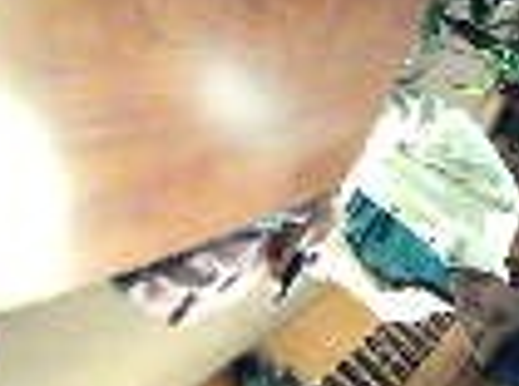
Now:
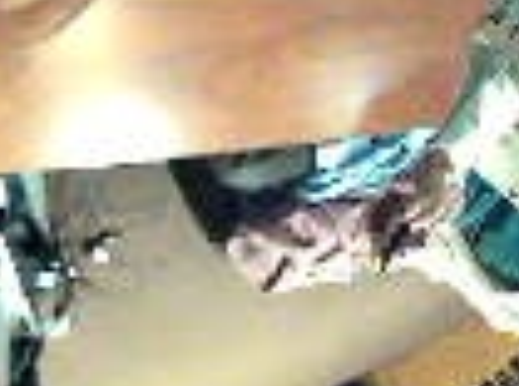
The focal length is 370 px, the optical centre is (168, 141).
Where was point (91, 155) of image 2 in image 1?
[14, 298]
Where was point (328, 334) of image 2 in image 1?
[217, 316]
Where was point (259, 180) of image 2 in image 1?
hidden
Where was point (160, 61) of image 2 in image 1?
[91, 200]
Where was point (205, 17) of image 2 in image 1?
[144, 148]
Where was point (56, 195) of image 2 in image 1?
out of view
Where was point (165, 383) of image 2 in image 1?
out of view
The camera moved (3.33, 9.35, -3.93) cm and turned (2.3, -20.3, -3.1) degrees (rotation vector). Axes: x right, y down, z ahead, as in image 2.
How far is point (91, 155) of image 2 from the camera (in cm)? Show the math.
Match in image 1: (14, 298)
Lens distortion: too large to triangulate
Depth ≈ 26.9 cm
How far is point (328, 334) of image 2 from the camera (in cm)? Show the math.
Match in image 1: (217, 316)
Lens distortion: too large to triangulate
Depth ≈ 241.5 cm
